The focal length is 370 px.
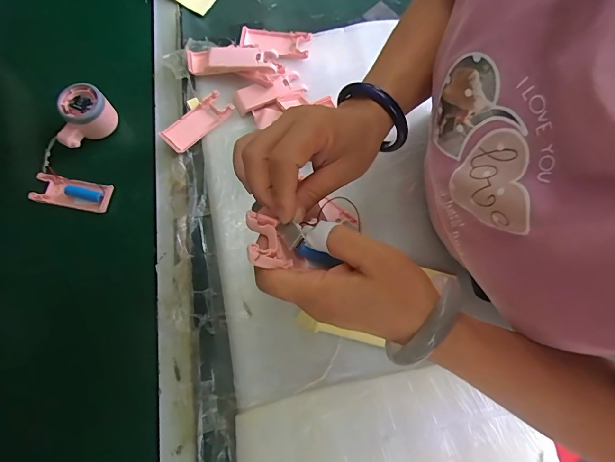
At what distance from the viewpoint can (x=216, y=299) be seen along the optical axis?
0.468 metres

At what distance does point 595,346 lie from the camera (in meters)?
0.212

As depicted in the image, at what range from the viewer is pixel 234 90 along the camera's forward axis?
1.788 feet

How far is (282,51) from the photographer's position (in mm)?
560

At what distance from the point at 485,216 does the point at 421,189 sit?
0.247m

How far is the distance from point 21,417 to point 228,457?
270mm

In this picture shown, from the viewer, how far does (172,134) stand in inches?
19.88

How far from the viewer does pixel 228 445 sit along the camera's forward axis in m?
0.419

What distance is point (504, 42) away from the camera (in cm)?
23.1

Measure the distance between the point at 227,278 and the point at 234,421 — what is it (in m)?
0.166

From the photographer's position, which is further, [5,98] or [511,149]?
[5,98]

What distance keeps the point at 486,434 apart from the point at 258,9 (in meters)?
0.679

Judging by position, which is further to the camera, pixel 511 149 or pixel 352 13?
pixel 352 13

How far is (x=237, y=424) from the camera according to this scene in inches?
16.76

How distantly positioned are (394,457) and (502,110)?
14.70 inches

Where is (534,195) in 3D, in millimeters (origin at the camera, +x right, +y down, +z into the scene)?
(142, -22, 234)

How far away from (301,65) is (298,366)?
16.80 inches

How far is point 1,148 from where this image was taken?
0.604m

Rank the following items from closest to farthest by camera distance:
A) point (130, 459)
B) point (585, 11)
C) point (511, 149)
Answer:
point (585, 11) < point (511, 149) < point (130, 459)

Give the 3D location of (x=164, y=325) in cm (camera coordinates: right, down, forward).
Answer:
(-17.6, 11.7, 45.9)

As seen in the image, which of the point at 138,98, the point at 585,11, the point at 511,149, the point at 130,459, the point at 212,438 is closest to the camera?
the point at 585,11

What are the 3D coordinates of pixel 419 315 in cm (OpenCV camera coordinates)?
(7.1, 5.3, 23.6)

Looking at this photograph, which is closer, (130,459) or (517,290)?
(517,290)
